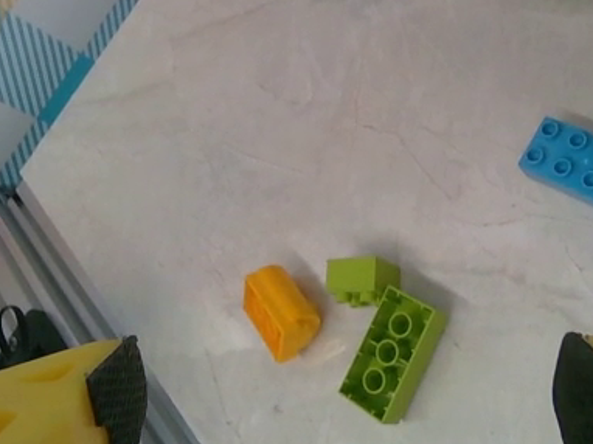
[request] If the arm must grab whichever item is horizontally nearer the right edge of the image, which does it take, the flat blue eight-stud brick at column 592, row 168 or the long green brick at column 393, row 353?
[reply] The flat blue eight-stud brick
[request] A person stands across from the camera looking straight at it. To that person, is the long green brick at column 393, row 353 on the right or left side of the flat blue eight-stud brick at column 592, row 168?
[reply] Right
